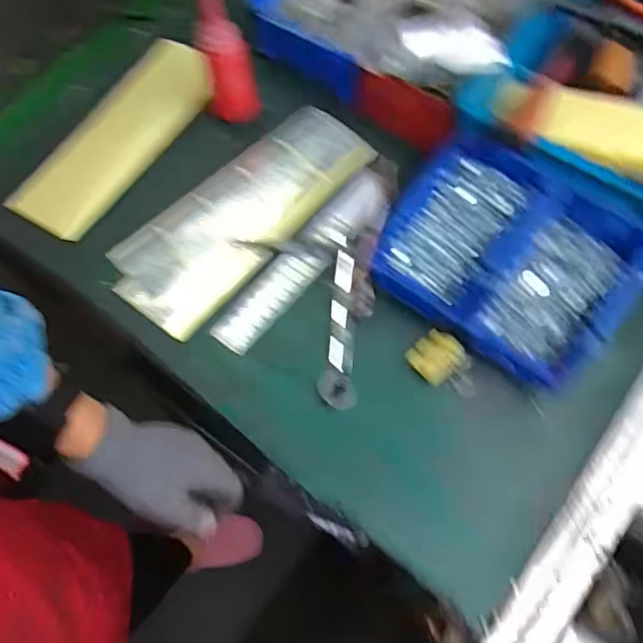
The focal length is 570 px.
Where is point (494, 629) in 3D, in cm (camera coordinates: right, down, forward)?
(13.6, 24.4, 43.6)

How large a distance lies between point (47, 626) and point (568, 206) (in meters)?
0.55

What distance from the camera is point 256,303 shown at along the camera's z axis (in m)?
0.56

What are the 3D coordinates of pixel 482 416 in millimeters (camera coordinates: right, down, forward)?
(141, 84, 496)

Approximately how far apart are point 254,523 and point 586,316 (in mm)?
814

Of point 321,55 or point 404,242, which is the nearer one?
point 404,242

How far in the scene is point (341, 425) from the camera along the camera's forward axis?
0.49 metres

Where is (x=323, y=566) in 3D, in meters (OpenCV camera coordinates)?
(0.003, 0.470, 1.068)

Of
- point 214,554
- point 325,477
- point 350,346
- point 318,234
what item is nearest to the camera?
point 325,477

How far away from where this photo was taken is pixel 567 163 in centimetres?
51.5

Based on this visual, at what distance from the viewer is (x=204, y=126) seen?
2.097 feet

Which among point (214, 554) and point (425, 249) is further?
point (214, 554)

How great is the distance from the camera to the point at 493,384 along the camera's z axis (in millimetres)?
507

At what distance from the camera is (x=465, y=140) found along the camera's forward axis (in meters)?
0.53

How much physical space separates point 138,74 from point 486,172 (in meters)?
0.42

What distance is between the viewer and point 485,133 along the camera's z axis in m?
0.53

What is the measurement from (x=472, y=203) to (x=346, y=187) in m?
0.13

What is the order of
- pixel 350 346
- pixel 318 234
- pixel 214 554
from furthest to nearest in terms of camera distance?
pixel 214 554
pixel 318 234
pixel 350 346

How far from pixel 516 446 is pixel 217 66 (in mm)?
484

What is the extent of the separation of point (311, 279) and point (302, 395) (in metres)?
0.12

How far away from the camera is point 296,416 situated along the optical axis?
495 millimetres

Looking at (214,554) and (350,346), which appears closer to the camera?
(350,346)

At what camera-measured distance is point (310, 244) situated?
57.0 centimetres
